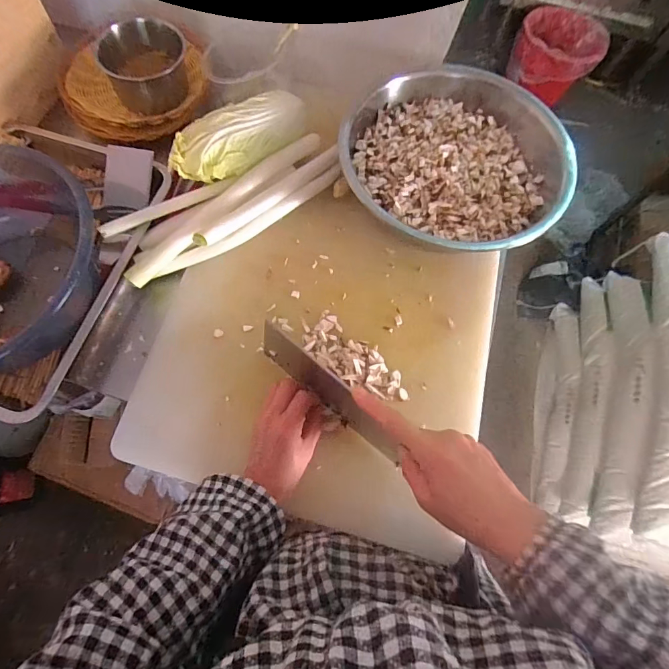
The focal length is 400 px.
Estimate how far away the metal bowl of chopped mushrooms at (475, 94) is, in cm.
56.1
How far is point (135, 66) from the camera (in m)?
0.57
